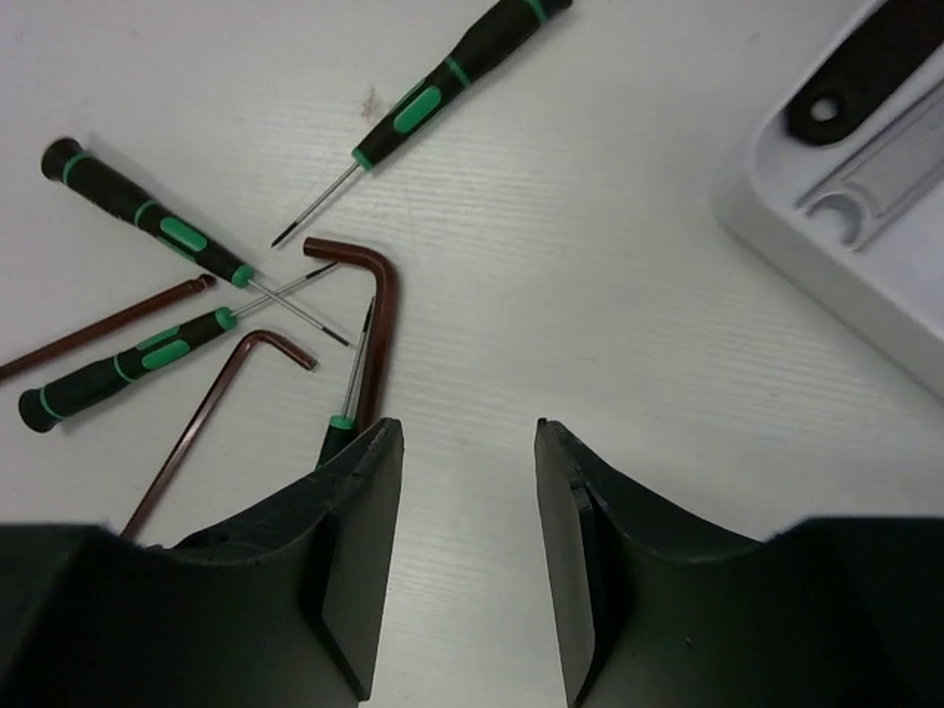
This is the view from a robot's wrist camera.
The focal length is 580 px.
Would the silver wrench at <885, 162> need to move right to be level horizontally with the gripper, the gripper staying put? No
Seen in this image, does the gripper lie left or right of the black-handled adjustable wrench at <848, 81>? Left
